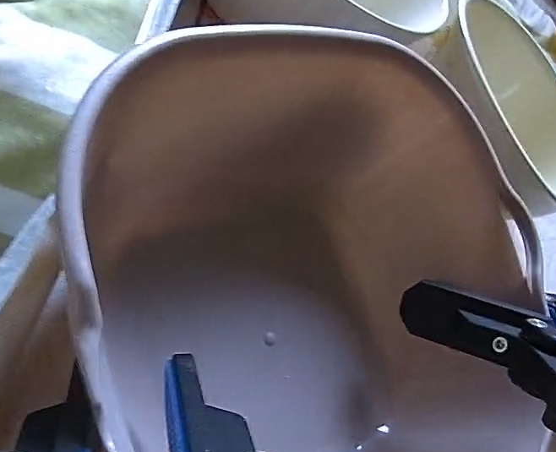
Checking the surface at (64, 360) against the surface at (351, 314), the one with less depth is the surface at (64, 360).
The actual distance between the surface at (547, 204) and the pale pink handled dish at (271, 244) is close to 12.2 centimetres.
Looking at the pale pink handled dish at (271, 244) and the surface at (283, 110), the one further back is the pale pink handled dish at (271, 244).
